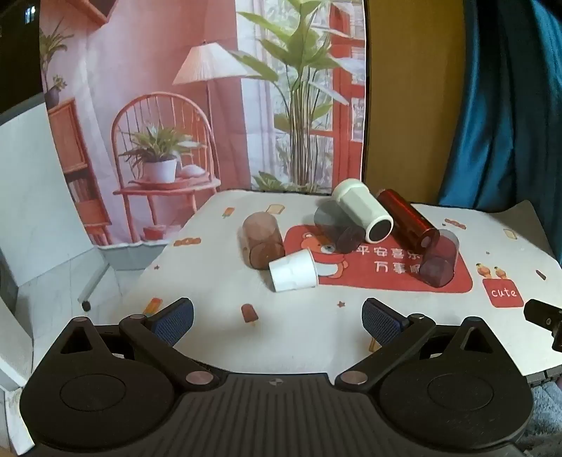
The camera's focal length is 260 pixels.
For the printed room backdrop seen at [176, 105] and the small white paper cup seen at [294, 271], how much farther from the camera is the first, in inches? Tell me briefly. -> Around 13.3 in deeper.
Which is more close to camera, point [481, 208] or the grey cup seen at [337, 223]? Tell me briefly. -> the grey cup seen at [337, 223]
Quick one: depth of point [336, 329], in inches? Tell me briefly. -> Looks like 13.5 in.
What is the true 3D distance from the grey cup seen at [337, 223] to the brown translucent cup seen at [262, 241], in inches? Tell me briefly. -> Just about 5.5 in.
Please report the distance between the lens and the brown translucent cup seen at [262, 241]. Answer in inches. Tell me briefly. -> 16.8 in or so.
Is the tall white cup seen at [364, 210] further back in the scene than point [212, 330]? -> Yep.
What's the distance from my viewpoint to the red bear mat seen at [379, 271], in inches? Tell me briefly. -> Close to 17.1 in.
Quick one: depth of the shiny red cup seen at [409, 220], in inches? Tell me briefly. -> Somewhere near 19.0 in.
